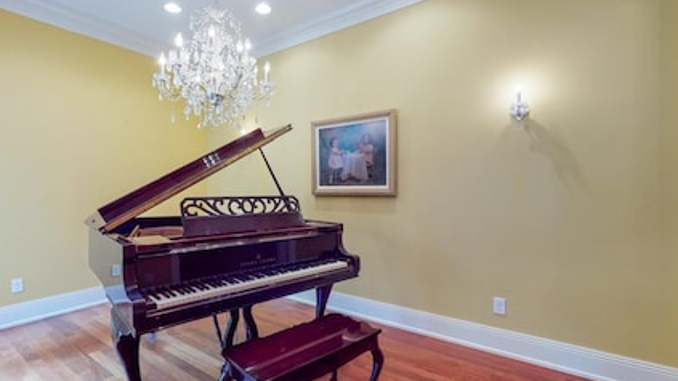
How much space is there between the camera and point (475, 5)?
3.15 metres

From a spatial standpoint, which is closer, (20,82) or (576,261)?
(576,261)

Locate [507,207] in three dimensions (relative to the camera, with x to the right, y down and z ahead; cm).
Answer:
(129, 13, 302)

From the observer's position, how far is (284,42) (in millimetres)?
4335

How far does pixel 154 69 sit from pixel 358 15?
2.63m

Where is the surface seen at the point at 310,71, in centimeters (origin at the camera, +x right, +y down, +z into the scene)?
(-35, -133, 413)

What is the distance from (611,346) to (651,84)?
1750 mm

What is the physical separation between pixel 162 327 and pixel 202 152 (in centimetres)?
372

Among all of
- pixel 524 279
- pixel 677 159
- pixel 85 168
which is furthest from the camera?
pixel 85 168

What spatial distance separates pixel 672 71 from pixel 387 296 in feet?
8.72

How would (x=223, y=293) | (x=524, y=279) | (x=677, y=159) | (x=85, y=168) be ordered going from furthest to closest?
(x=85, y=168) > (x=524, y=279) > (x=677, y=159) > (x=223, y=293)

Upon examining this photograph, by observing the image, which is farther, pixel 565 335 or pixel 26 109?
pixel 26 109

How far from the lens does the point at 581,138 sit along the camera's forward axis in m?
2.76

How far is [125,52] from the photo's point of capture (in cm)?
422

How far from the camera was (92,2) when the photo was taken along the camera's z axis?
11.4 feet

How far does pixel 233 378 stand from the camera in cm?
180

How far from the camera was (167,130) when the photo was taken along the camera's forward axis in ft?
15.4

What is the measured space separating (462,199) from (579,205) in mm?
801

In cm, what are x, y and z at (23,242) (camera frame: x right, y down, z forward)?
(-313, 52, 341)

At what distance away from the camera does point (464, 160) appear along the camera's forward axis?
3.20 meters

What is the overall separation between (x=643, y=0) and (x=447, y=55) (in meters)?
1.25

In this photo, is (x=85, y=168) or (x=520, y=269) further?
(x=85, y=168)

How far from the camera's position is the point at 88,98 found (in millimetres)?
3891
